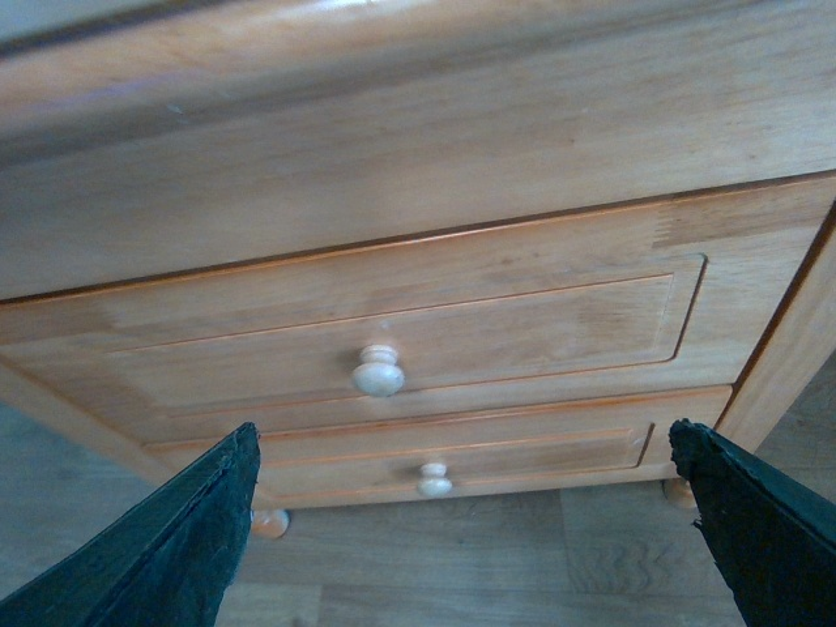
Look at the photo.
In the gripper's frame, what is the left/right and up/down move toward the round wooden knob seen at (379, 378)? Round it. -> Shift 0.03 m left and 0.07 m down.
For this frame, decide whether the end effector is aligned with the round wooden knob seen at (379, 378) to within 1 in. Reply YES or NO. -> NO
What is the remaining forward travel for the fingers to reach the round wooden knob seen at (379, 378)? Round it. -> Around 0.12 m forward.
